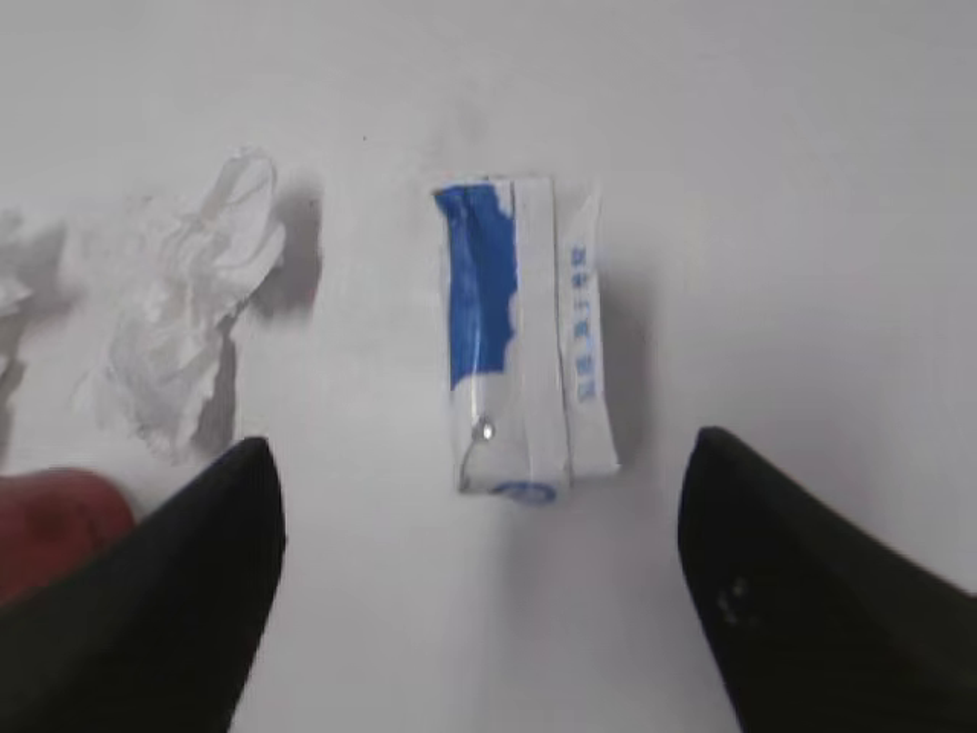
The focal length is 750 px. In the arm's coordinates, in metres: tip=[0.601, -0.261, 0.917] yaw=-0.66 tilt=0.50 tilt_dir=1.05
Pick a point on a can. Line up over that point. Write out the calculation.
Can: pixel (46, 527)
Where the gripper would land: (492, 475)
Error right in the image ≈ -0.127 m
Error up in the image ≈ -0.021 m
Image right, in the arm's axes = (cos(yaw), sin(yaw)) = (cos(-0.66), sin(-0.66)) = (0.790, -0.613)
Image up, in the arm's axes = (-sin(yaw), cos(yaw)) = (0.613, 0.790)
Move = error right × image right + error up × image up = -0.127 × (0.790, -0.613) + (-0.021) × (0.613, 0.790) = (-0.113, 0.061) m
New position = tip + move = (0.601, -0.261) + (-0.113, 0.061) = (0.488, -0.200) m
Distance to move = √((-0.113)² + 0.061²) = 0.128 m
Lined up already (within 0.02 m)? 0.128 ≥ 0.02, so no
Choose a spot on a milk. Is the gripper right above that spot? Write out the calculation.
Milk: pixel (522, 351)
Where the gripper would land: (492, 475)
Error right in the image ≈ 0.007 m
Error up in the image ≈ 0.024 m
Image right, in the arm's axes = (cos(yaw), sin(yaw)) = (cos(-0.66), sin(-0.66)) = (0.790, -0.613)
Image up, in the arm's axes = (-sin(yaw), cos(yaw)) = (0.613, 0.790)
Move = error right × image right + error up × image up = 0.007 × (0.790, -0.613) + 0.024 × (0.613, 0.790) = (0.020, 0.015) m
New position = tip + move = (0.601, -0.261) + (0.020, 0.015) = (0.621, -0.246) m
Distance to move = √(0.020² + 0.015²) = 0.025 m
Lined up (within 0.02 m)? 0.025 ≥ 0.02, so no
